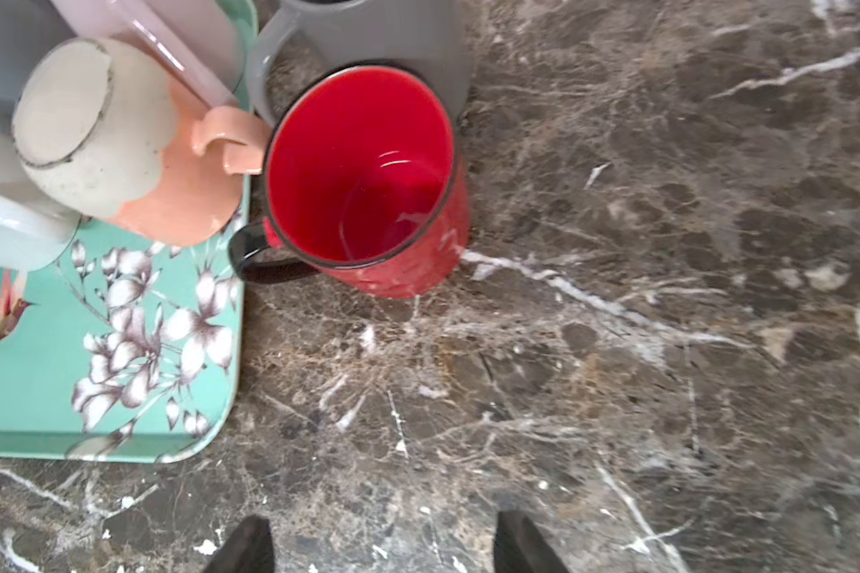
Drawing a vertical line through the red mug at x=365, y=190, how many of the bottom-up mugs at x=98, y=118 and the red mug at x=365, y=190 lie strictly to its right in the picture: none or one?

None

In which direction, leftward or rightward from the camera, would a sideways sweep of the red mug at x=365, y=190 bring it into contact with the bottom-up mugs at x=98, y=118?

Leftward

